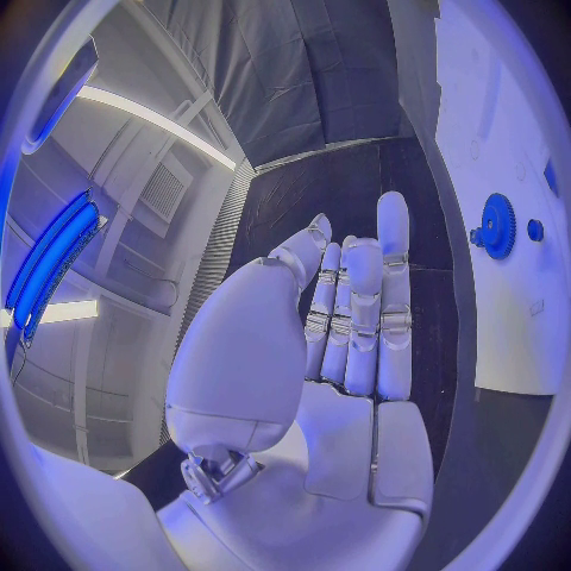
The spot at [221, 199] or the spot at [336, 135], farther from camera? spot at [221, 199]
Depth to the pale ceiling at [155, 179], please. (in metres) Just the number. 1.153
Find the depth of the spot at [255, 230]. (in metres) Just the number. 1.081
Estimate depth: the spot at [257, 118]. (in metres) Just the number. 0.970
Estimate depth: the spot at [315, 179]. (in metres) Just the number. 1.014
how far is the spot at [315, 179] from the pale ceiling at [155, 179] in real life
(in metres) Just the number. 1.556
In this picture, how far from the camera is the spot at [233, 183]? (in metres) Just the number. 1.460
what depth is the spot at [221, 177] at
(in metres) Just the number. 1.631
